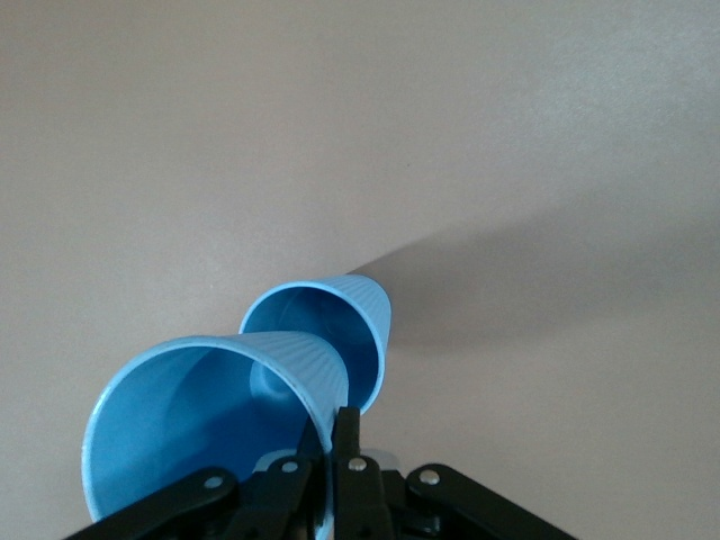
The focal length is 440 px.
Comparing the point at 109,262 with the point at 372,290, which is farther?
the point at 109,262

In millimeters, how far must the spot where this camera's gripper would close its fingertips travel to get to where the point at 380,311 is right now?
126

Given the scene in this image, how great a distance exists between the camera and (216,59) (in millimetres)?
327

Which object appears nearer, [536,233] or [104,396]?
[104,396]

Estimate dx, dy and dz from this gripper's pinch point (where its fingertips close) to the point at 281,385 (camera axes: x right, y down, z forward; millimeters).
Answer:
(-32, 0, 66)

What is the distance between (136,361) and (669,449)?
0.342 m

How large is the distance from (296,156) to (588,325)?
0.243 meters

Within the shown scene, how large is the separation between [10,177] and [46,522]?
35.2cm

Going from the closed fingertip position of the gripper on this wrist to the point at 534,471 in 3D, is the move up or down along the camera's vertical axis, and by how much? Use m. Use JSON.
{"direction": "down", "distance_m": 0.092}

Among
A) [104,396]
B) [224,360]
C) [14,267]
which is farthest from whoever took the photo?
[14,267]

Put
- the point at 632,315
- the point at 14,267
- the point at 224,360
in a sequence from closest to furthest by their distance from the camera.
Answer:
the point at 224,360
the point at 632,315
the point at 14,267

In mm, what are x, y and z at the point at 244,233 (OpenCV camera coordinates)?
(-94, -30, 345)

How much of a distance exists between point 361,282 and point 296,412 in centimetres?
10.4

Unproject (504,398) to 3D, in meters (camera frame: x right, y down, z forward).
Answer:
(0.106, 0.095, 0.324)

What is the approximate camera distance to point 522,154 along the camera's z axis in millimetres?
294

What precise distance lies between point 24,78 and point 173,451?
378 mm

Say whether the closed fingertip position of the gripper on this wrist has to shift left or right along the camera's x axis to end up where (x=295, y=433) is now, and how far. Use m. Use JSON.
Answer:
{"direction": "left", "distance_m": 0.024}

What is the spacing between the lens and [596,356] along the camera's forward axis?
30.3 cm

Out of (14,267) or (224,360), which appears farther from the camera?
(14,267)

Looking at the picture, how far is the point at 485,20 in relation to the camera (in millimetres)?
286

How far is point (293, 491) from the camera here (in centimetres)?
10.6

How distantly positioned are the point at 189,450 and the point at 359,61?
267mm

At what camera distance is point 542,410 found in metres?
0.318

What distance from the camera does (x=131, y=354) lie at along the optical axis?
0.391 m

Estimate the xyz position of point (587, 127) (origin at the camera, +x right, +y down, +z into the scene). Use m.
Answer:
(0.147, -0.094, 0.282)

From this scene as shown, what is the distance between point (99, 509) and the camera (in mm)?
138

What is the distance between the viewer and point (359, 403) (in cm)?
26.6
